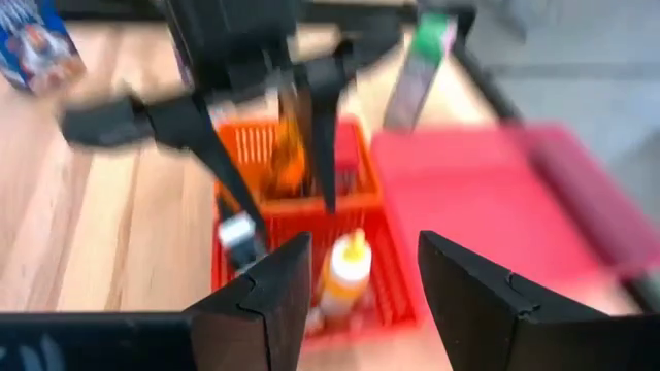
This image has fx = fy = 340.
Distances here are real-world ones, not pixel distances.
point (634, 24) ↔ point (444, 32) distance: 13.0 feet.
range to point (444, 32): 1.3 feet.
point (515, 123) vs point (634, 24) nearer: Point (515, 123).
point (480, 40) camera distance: 7.9 feet.
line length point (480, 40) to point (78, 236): 8.9 feet.
